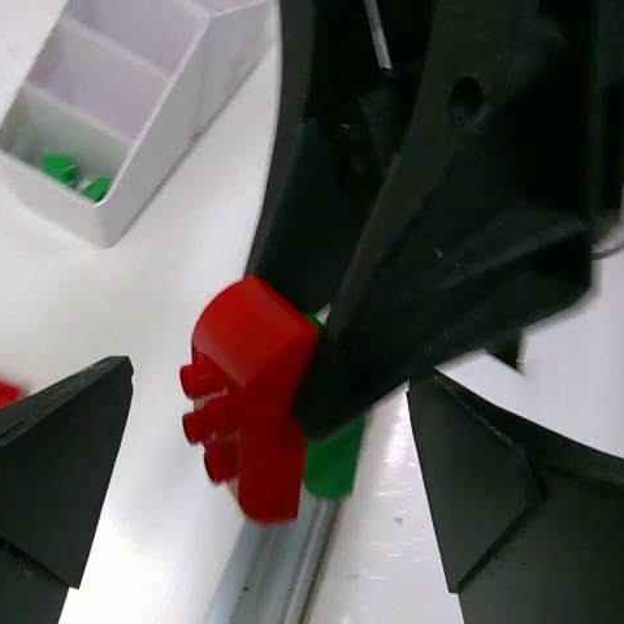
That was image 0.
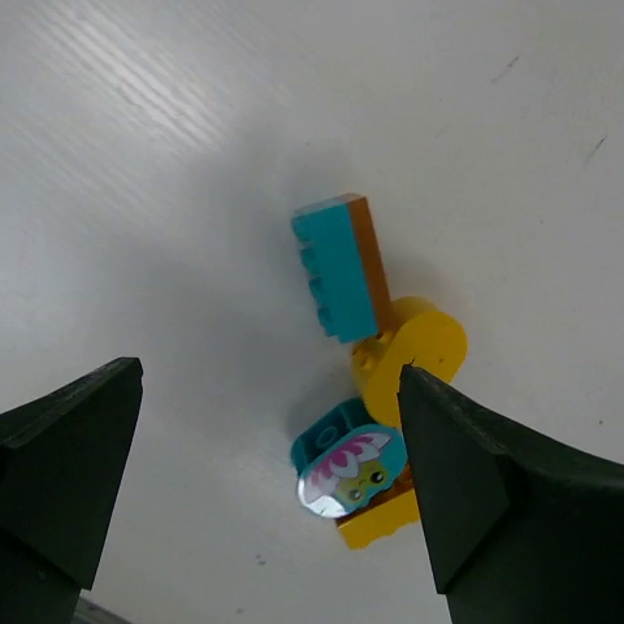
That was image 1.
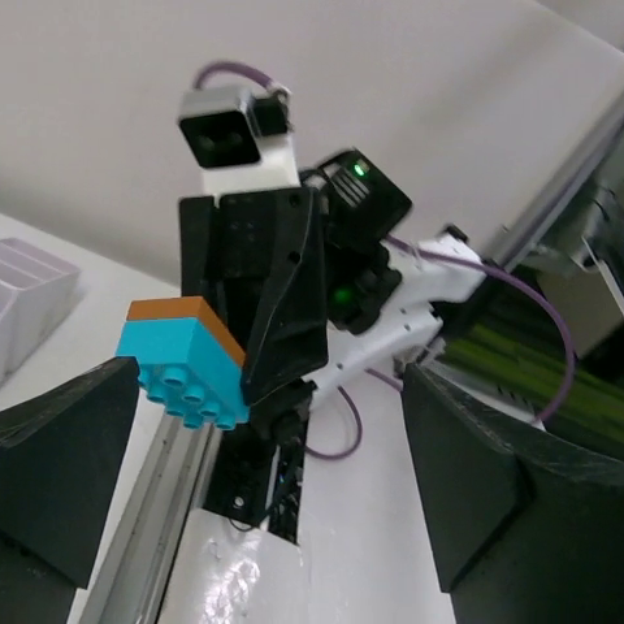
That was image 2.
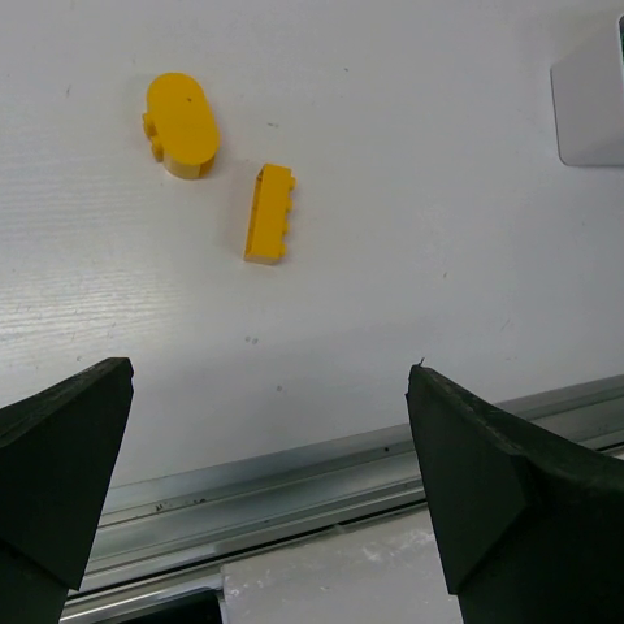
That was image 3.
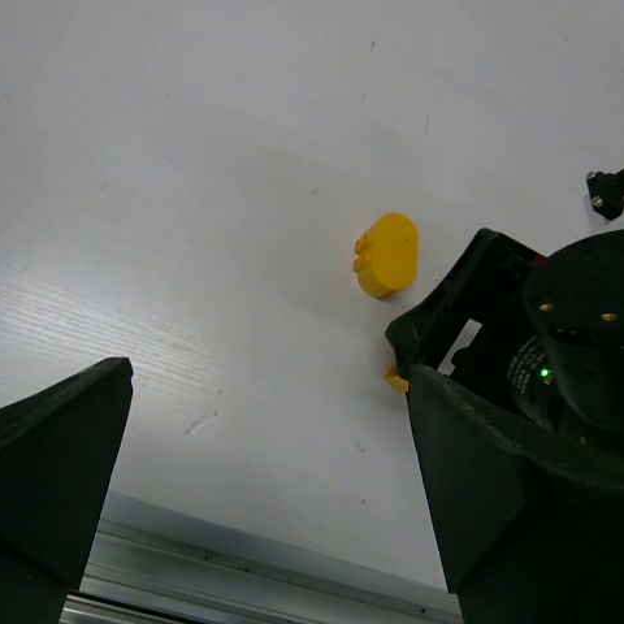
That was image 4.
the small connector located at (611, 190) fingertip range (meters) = 0.227
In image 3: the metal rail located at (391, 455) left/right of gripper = right
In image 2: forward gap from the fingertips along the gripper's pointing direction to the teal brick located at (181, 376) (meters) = 0.018
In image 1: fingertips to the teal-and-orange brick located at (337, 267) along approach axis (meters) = 0.082
